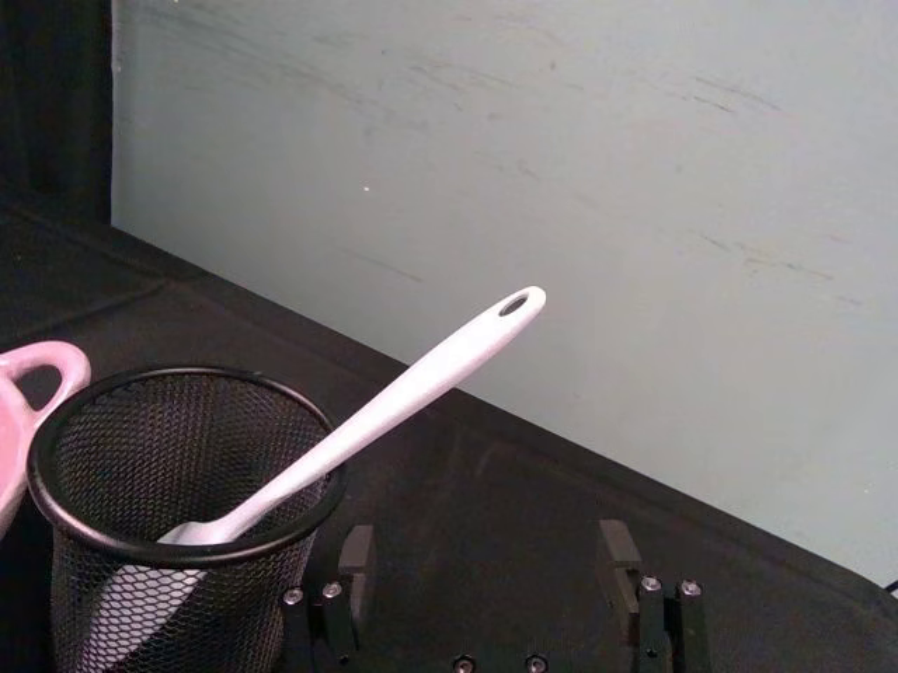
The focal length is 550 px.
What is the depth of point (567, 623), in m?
0.288
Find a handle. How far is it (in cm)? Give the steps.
Location: (474, 342)
Opposite edges: (229, 528), (543, 292)
Size in pixels = sqrt((543 - 229)^2 + (528 - 292)^2) = 393 px
Real size: about 13.1 cm
Distance = focal length * real size / size in pixels = 550 * 13.1 / 393 = 18.3 cm
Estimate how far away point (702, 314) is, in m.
0.668
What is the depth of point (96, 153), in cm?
79.1
